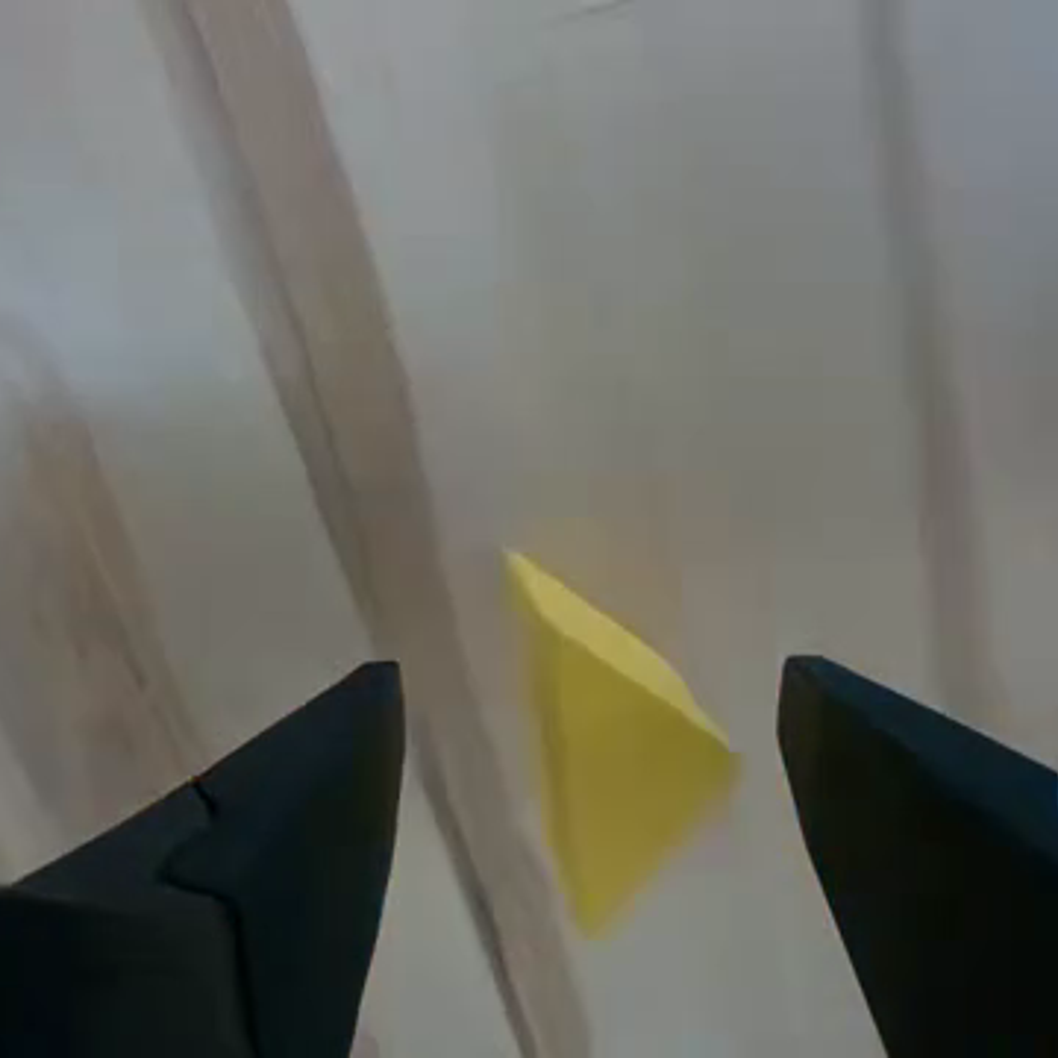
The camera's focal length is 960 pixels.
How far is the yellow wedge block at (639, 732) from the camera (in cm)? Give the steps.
Real size ~ 2.6 cm
Edges: (539, 748), (713, 721)
Size in pixels = sqrt((713 - 539)**2 + (748 - 721)**2) = 176 px
Depth = focal length * real size / size in pixels = 960 * 2.6 / 176 = 14.2 cm
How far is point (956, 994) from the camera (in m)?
0.073
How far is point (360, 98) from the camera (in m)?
0.114
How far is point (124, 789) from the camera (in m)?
0.132
